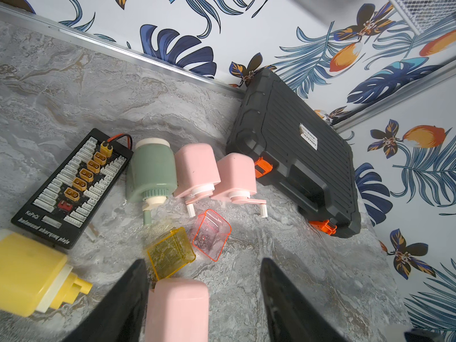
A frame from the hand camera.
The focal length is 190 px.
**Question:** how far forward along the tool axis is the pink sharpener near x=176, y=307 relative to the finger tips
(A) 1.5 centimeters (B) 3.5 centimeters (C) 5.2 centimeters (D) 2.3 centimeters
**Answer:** C

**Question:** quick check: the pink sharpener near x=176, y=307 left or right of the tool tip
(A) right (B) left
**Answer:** B

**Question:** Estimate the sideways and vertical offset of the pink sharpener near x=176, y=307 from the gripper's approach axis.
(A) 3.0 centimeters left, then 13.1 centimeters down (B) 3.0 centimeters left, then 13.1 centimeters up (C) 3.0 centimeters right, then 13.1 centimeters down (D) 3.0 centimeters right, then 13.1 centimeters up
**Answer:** A

